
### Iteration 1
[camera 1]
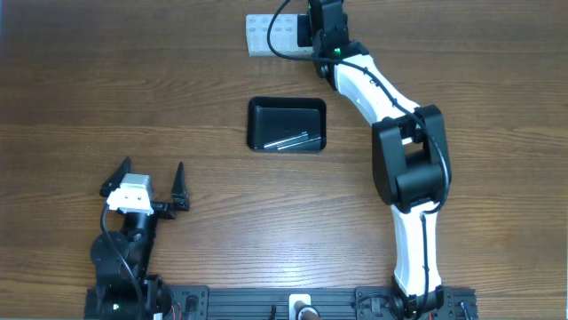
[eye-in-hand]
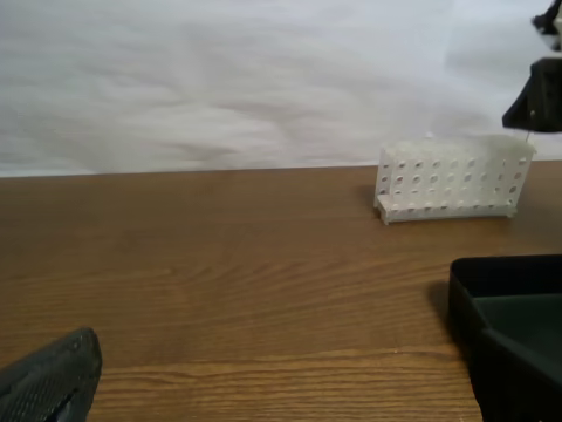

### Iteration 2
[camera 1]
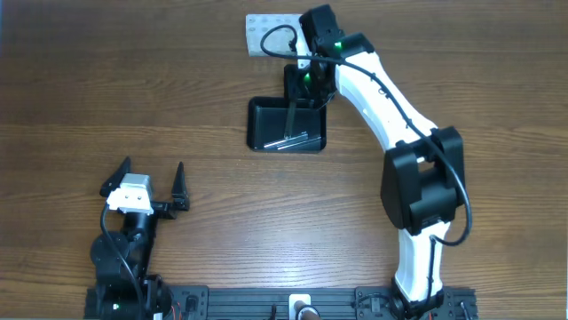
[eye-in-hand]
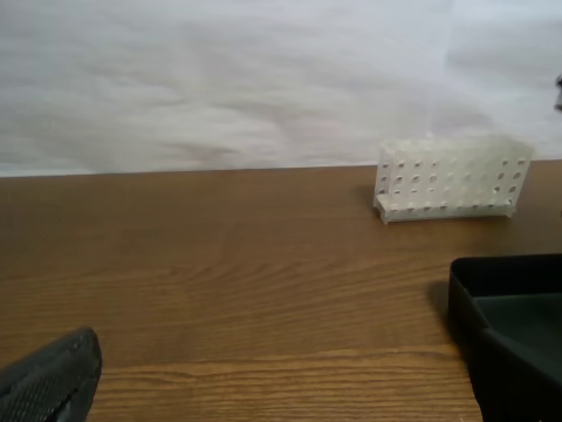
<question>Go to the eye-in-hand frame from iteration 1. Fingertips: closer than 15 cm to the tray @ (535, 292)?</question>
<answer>no</answer>
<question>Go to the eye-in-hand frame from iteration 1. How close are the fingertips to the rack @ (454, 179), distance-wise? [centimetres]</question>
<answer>Distance is 43.0 cm.</answer>
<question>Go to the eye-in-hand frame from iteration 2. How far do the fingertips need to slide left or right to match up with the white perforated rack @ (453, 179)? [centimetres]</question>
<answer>Roughly 20.0 cm to the right for the white perforated rack @ (453, 179).</answer>
